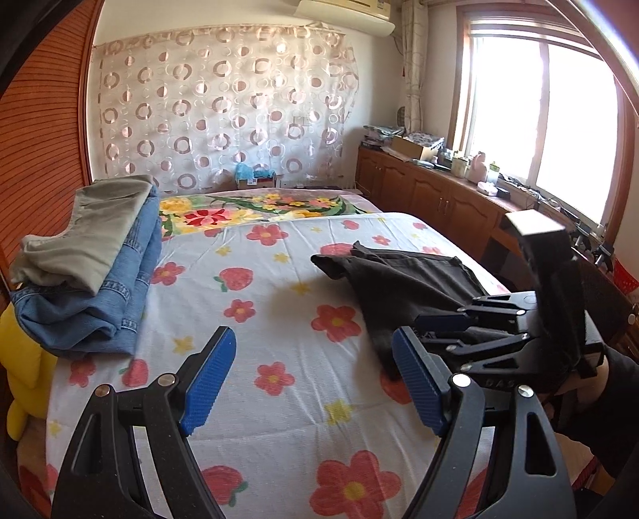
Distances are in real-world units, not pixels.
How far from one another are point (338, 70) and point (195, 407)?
2.418 meters

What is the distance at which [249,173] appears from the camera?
6.156 feet

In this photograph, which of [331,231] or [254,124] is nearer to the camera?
[331,231]

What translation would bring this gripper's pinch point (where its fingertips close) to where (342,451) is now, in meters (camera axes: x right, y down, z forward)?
(0.024, 0.109, 0.027)

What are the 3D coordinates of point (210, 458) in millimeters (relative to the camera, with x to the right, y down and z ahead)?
(-79, 146, 138)

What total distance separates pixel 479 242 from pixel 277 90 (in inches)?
74.22

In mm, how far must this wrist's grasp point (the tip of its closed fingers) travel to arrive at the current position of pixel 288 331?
134

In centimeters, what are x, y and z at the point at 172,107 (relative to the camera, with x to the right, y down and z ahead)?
(-110.7, -128.2, 139.5)

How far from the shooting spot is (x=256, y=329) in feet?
0.837

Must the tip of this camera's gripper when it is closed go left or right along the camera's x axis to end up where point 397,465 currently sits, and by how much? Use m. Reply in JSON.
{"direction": "right", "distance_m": 0.068}

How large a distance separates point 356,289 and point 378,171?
6.539ft

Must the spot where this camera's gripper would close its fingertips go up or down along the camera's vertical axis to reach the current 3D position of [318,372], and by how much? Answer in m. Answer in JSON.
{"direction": "down", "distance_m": 0.062}

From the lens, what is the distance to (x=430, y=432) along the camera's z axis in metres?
0.168

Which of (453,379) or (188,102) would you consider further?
(188,102)

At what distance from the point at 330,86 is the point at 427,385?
7.684 ft

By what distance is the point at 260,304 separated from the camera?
288 mm

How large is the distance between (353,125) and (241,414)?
2413mm

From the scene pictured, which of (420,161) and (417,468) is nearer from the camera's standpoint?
(417,468)

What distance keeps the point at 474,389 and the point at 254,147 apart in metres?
2.192

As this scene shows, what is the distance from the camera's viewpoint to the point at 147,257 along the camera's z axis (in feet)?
0.917

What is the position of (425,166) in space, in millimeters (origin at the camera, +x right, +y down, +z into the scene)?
(833, -771, 1586)

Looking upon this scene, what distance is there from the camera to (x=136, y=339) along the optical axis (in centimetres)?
21.3

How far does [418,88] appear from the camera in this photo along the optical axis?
1621 mm

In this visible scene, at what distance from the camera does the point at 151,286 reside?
0.286 metres

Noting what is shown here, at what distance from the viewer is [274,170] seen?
2062 mm

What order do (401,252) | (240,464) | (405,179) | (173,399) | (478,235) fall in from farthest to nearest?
(405,179) > (478,235) > (401,252) > (240,464) > (173,399)

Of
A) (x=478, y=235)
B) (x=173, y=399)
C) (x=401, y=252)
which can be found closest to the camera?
(x=173, y=399)
